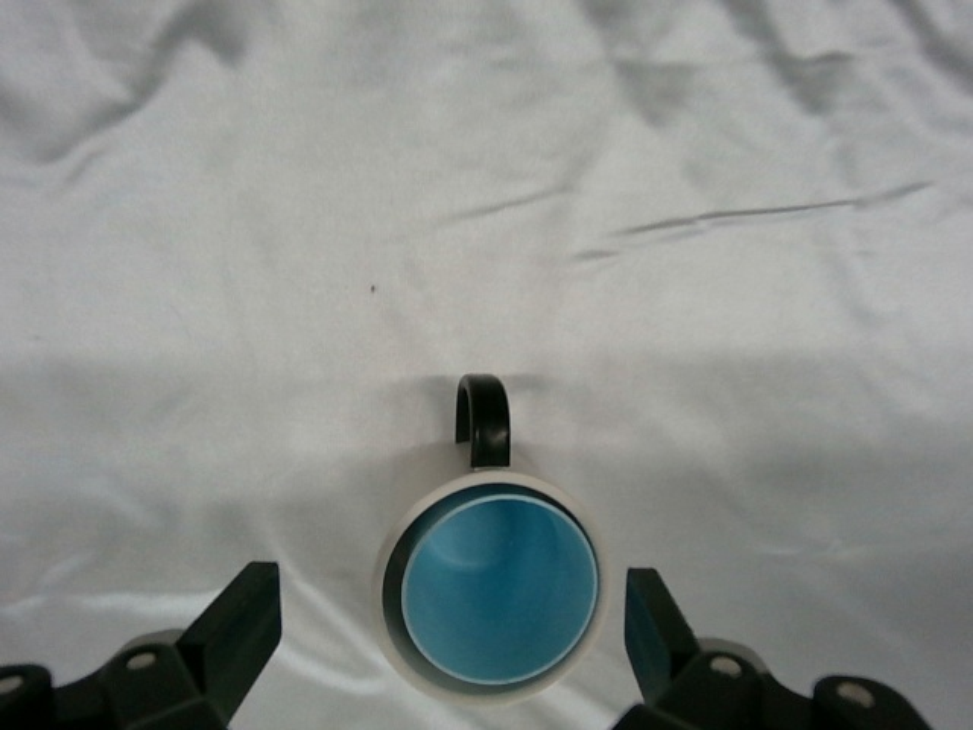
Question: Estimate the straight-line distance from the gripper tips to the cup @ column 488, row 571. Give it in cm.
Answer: It's 14.9 cm.

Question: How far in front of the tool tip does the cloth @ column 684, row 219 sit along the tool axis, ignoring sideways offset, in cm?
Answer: Around 16.2 cm to go.

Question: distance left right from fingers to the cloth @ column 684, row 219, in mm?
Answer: I'd say 114 mm right.

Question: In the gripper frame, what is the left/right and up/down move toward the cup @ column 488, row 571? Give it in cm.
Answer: It's 0.9 cm right and 5.4 cm down in the gripper's frame.

